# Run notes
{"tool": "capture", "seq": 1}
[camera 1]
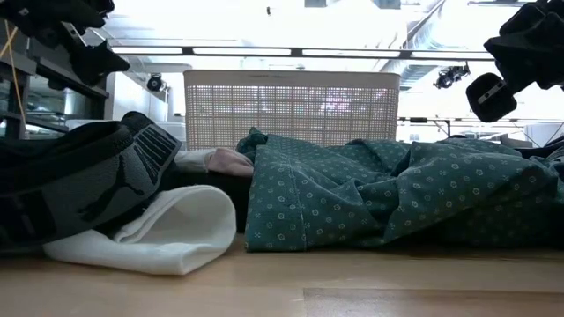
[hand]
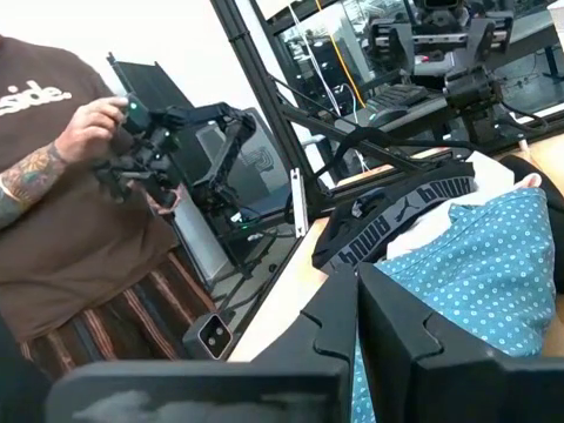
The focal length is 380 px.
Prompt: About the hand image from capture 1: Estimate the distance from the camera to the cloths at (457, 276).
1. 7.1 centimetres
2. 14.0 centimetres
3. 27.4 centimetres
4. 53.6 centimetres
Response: 3

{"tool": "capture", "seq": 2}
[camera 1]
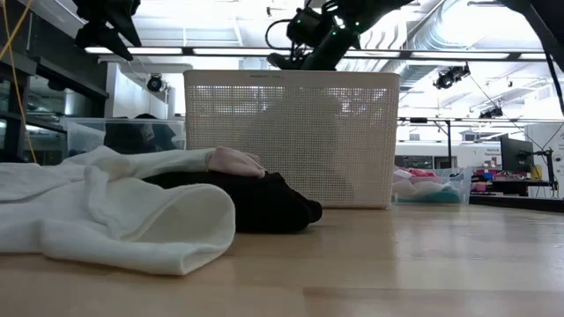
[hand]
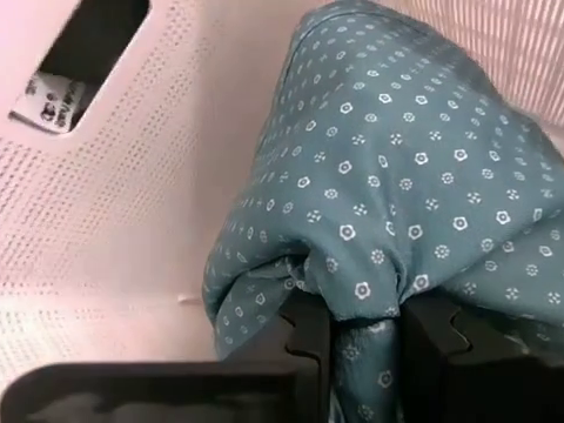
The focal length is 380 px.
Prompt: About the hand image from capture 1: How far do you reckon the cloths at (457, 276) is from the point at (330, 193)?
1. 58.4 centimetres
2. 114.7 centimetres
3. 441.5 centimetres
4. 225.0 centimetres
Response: 1

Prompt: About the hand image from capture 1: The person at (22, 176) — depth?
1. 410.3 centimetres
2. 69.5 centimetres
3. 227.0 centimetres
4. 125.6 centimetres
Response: 2

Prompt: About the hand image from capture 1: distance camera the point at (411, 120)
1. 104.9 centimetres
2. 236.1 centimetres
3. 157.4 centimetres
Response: 1

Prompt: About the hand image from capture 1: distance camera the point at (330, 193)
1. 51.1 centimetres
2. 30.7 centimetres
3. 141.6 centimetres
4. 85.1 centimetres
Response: 4

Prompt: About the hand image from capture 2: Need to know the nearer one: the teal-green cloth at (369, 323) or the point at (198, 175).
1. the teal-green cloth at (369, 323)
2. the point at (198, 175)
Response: 1

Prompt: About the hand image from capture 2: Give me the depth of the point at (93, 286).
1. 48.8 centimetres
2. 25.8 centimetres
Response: 2

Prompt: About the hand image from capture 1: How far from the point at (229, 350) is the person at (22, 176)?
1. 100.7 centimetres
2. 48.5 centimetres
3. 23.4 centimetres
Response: 2

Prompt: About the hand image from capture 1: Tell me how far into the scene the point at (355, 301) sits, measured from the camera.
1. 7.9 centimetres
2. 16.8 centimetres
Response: 1

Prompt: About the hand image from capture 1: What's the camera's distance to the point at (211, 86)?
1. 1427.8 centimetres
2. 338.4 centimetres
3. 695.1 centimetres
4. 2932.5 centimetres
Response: 2

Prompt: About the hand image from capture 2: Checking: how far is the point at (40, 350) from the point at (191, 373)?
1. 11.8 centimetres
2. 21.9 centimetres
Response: 2

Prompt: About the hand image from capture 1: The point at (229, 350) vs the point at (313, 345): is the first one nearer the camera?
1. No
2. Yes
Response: 1

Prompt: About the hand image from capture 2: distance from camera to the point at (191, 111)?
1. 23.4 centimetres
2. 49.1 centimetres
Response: 1

